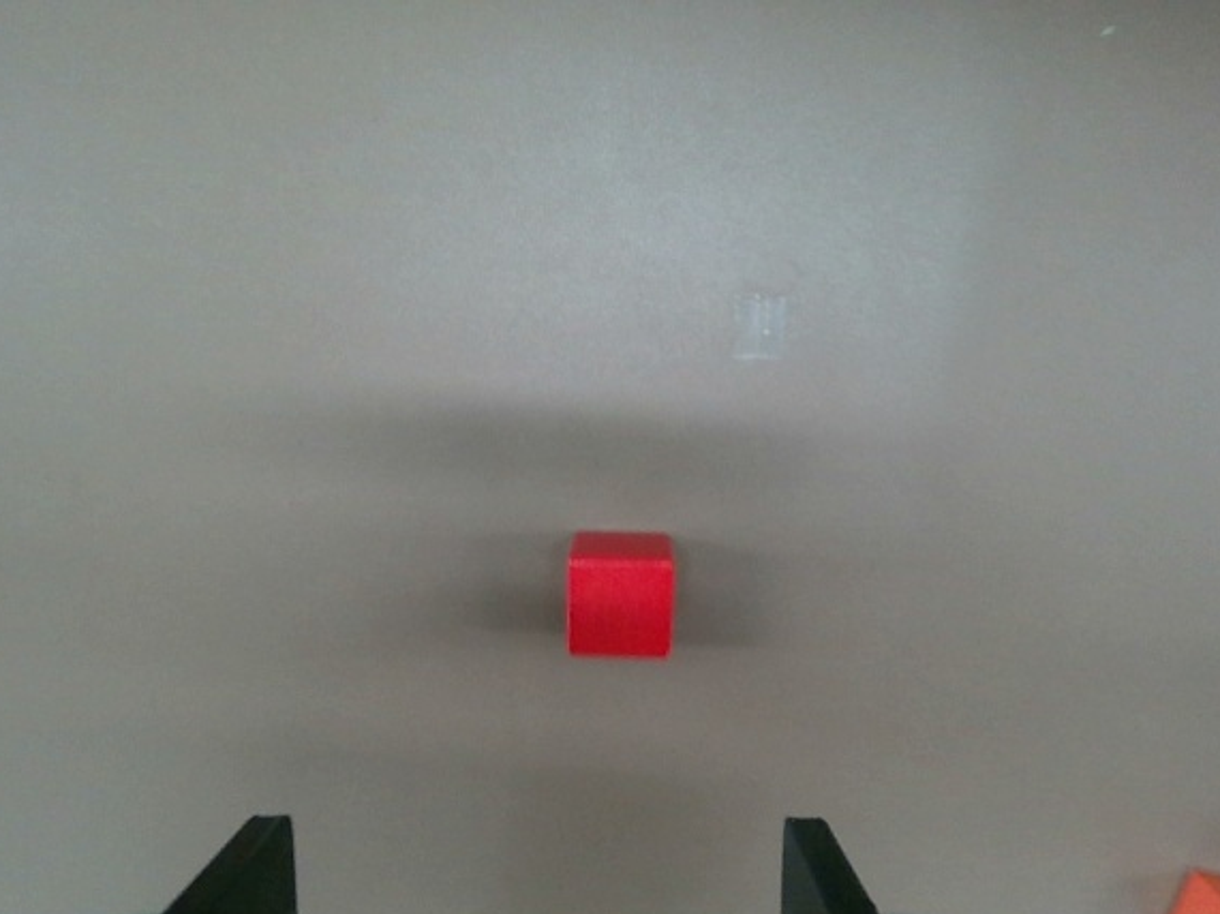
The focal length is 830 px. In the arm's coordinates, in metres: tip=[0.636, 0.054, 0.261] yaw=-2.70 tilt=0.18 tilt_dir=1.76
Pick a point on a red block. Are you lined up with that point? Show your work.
Red block: pixel (621, 572)
Spot straight below the gripper: (596, 509)
Error right in the picture ≈ 0.013 m
Error up in the picture ≈ -0.018 m
Picture right, in the arm's axes = (cos(yaw), sin(yaw)) = (cos(-2.70), sin(-2.70)) = (-0.904, -0.427)
Picture up, in the arm's axes = (-sin(yaw), cos(yaw)) = (0.427, -0.904)
Move = error right · picture right + error up · picture up = 0.013 · (-0.904, -0.427) + (-0.018) · (0.427, -0.904) = (-0.019, 0.011) m
Target = tip + move = (0.636, 0.054) + (-0.019, 0.011) = (0.617, 0.065) m
Length of the move = √((-0.019)² + 0.011²) = 0.022 m
Lined up (within 0.02 m)? 0.022 ≥ 0.02, so no
